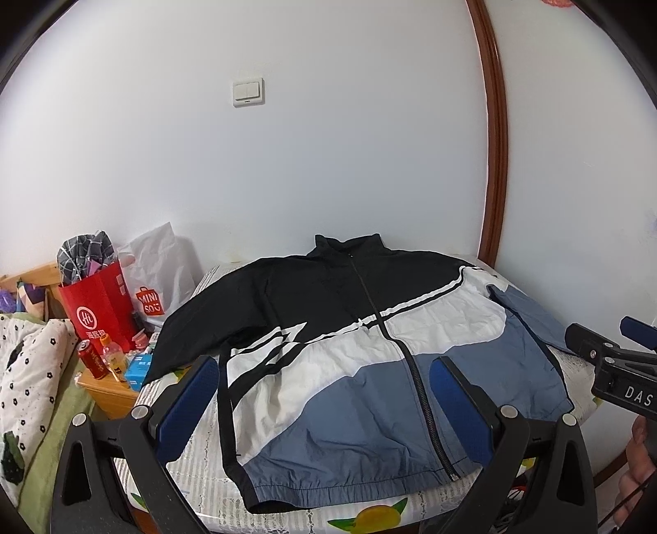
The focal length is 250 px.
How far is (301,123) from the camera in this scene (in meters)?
0.59

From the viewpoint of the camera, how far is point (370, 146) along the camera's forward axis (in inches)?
25.12

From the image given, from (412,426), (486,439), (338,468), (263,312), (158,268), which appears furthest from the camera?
(158,268)

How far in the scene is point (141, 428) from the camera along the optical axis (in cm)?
5.4

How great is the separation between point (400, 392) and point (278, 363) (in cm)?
18.6

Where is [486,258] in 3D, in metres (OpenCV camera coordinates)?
(0.593, -0.099, 0.792)

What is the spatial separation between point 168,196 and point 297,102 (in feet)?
1.55

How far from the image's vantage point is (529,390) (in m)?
0.28

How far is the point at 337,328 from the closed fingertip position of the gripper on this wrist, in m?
0.33

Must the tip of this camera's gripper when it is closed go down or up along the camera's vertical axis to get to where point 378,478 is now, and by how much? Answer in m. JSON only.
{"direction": "down", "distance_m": 0.172}

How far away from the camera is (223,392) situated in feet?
0.91

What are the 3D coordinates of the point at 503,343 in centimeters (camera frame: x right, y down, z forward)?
(33.6, 10.8, 38.1)

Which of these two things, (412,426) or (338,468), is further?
(412,426)

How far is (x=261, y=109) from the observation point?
0.56 m

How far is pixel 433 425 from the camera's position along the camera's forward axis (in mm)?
257

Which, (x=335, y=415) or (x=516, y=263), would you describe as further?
(x=516, y=263)

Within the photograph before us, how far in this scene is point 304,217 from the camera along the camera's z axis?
719 mm

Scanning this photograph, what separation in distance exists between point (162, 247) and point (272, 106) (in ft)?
1.66

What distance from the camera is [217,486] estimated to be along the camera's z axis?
196mm

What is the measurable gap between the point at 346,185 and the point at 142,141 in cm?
67.0

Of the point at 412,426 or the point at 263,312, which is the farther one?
the point at 263,312

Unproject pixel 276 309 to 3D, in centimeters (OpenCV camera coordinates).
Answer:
(-10.3, 5.1, 52.3)

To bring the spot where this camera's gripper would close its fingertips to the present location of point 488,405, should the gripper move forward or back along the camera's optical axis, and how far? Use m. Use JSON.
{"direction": "back", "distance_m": 0.064}

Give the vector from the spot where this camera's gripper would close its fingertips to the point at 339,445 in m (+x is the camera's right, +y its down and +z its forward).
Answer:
(0.016, 0.149, 0.119)

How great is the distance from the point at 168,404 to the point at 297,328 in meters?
0.40

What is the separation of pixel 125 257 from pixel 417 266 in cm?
83.8

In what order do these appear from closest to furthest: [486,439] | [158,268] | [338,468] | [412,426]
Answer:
[486,439]
[338,468]
[412,426]
[158,268]
